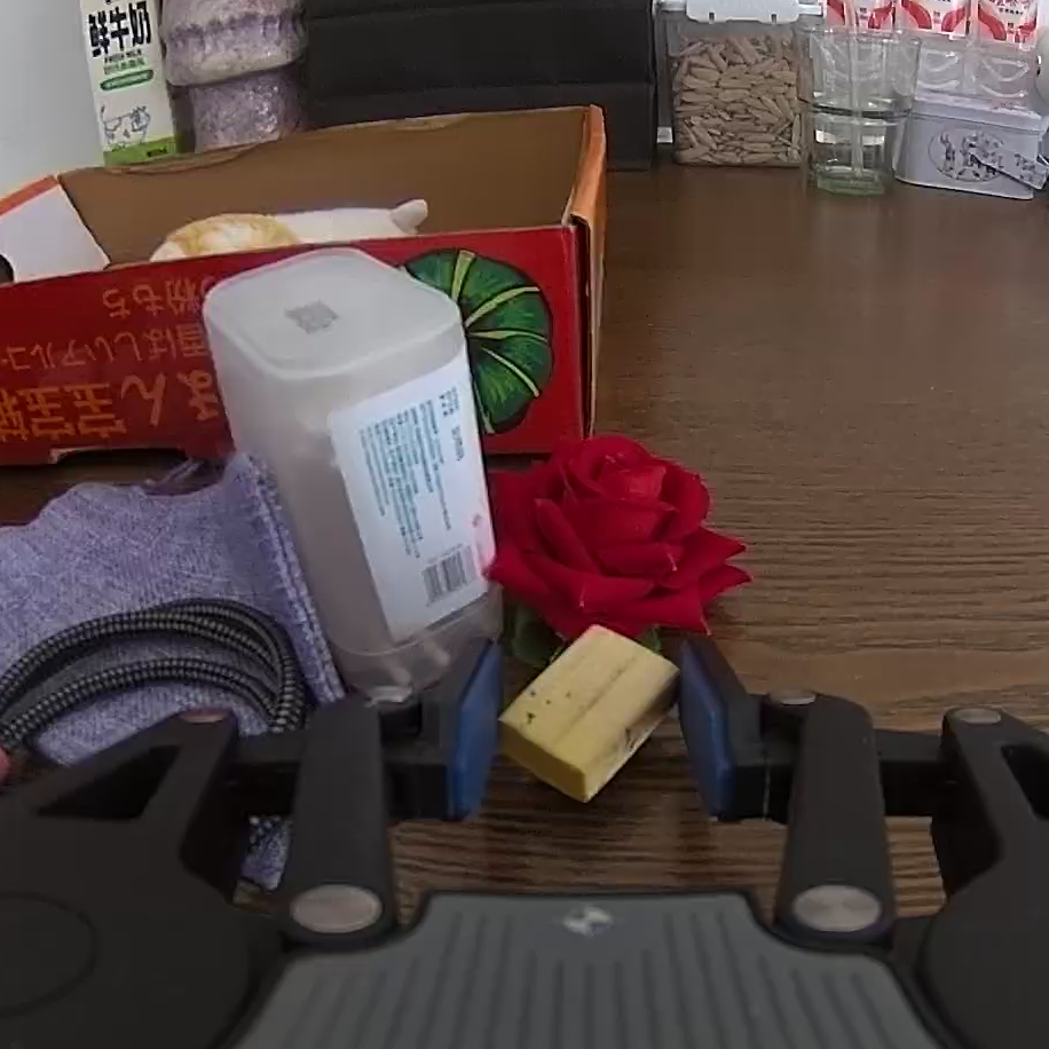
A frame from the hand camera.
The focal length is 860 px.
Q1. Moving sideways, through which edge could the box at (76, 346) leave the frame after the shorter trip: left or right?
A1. left

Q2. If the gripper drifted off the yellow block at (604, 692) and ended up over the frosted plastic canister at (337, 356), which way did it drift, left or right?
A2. left

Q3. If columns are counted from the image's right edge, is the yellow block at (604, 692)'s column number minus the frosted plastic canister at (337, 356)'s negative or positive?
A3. negative

